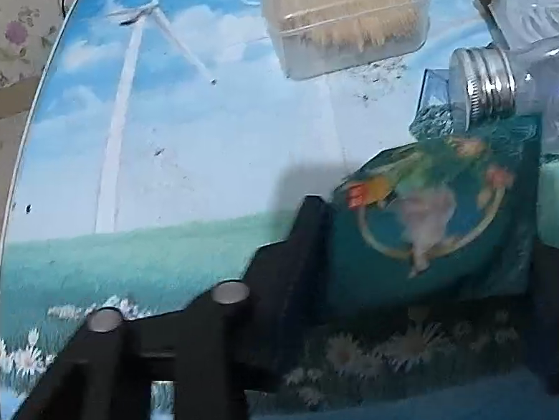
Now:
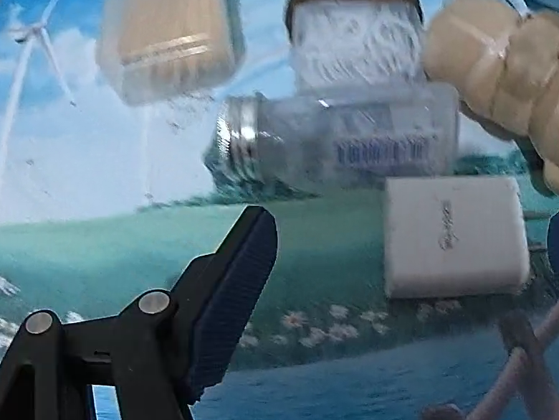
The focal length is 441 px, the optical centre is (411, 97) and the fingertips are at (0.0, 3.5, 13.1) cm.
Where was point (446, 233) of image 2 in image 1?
out of view
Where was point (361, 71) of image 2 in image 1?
out of view
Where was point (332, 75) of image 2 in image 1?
[545, 32]
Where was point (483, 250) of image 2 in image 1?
out of view
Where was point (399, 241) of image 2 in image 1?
out of view
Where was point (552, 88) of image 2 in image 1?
out of view
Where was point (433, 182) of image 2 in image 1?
out of view
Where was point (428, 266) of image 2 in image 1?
out of view
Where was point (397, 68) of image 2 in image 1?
out of view
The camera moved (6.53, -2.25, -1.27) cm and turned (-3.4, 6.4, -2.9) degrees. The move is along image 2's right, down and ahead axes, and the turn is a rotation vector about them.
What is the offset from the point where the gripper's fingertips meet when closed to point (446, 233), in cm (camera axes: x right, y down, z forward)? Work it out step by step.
In image 1: out of view, so can't triangulate
Depth by eye ~ 13.2 cm
Right of the camera = (x - centre x) * depth / focal length = (446 - 411) * 13.2 / 441 = 1.0 cm
Down from the camera = (y - centre y) * depth / focal length = (233 - 97) * 13.2 / 441 = 4.1 cm
From the fingertips = (right, down, depth) - fingertips = (1.0, 4.1, 13.2) - (0.0, 3.5, 13.1) = (1.0, 0.6, 0.1) cm
Between the fingers? yes
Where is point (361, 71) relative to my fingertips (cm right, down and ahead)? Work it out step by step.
In image 1: out of view, so can't triangulate
Depth by eye ~ 16.7 cm
Right of the camera = (x - centre x) * depth / focal length = (361 - 411) * 16.7 / 441 = -1.9 cm
Down from the camera = (y - centre y) * depth / focal length = (71 - 97) * 16.7 / 441 = -1.0 cm
From the fingertips = (right, down, depth) - fingertips = (-1.9, -1.0, 16.7) - (0.0, 3.5, 13.1) = (-1.9, -4.5, 3.6) cm
Between the fingers? no
